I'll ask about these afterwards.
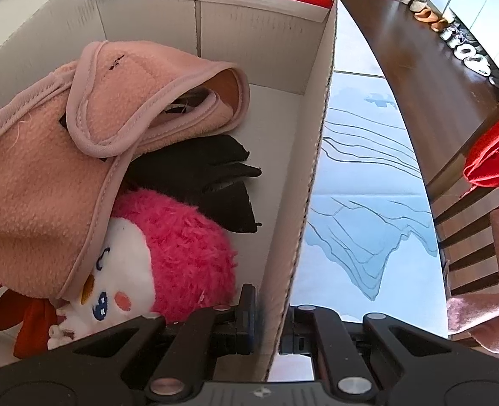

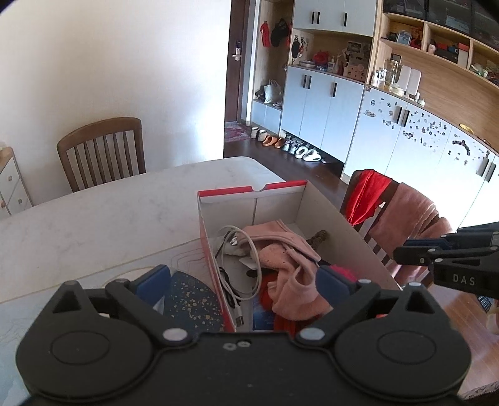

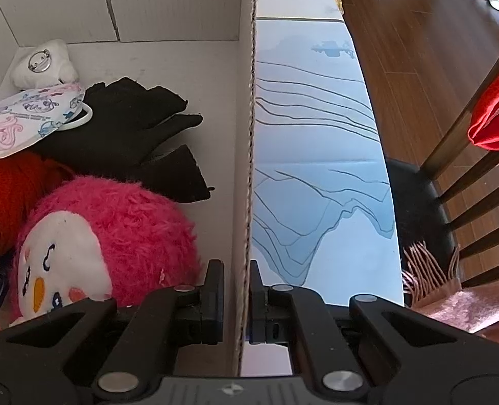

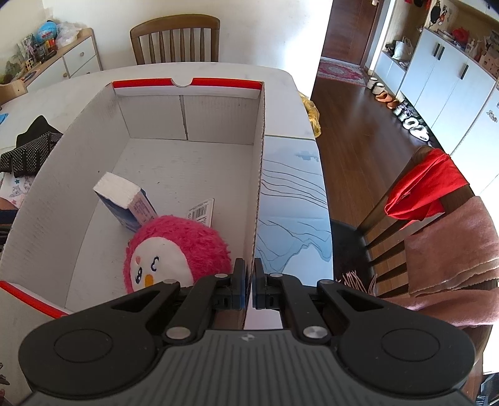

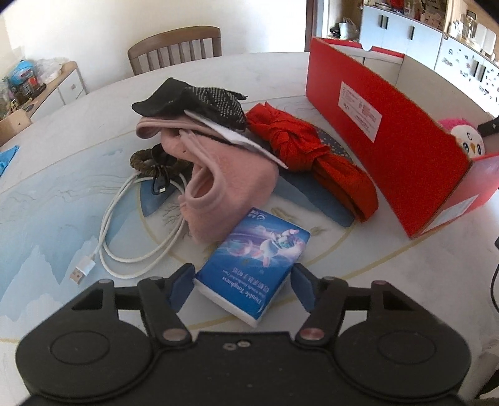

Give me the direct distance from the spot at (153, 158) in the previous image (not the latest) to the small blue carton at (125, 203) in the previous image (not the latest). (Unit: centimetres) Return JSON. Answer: {"answer_cm": 14.7}
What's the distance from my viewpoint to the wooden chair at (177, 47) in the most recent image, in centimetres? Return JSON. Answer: {"answer_cm": 89.9}
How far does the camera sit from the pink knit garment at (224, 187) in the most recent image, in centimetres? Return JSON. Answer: {"answer_cm": 14.8}
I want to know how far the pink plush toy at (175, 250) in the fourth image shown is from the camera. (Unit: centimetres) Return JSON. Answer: {"answer_cm": 15.9}
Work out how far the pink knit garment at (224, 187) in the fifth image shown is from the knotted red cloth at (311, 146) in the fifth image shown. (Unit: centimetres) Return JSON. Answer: {"answer_cm": 11.1}
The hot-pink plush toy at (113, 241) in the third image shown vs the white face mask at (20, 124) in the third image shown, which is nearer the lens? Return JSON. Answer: {"answer": "hot-pink plush toy"}
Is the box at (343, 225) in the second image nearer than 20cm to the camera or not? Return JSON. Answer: {"answer": false}
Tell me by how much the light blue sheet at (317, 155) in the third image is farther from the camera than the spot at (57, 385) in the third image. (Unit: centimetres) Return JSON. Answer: {"answer_cm": 19.7}
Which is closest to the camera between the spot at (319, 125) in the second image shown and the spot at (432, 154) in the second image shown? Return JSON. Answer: {"answer": "spot at (432, 154) in the second image shown"}
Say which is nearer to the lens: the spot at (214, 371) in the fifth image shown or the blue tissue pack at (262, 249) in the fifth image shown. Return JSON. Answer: {"answer": "spot at (214, 371) in the fifth image shown"}
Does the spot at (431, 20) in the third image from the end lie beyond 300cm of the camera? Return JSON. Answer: {"answer": false}
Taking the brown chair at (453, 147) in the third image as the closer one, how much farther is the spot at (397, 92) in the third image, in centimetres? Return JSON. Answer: {"answer_cm": 69.3}
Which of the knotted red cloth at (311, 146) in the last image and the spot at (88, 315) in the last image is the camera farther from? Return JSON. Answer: {"answer": "knotted red cloth at (311, 146) in the last image"}
